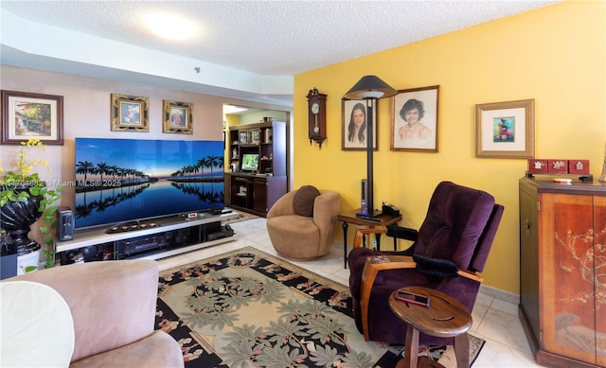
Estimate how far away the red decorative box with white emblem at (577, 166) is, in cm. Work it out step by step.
Edges: (568, 167), (589, 167)
True span ≈ 14.5 cm
Span in pixels = 589 - 568 = 21 px
Focal length ≈ 290 px
Depth = focal length · true span / span in pixels = 290 · 14.5 / 21 = 200.2 cm
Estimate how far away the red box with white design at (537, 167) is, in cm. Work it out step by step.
Edges: (527, 166), (547, 166)
True span ≈ 14.7 cm
Span in pixels = 547 - 527 = 20 px
Depth = focal length · true span / span in pixels = 290 · 14.7 / 20 = 213.2 cm
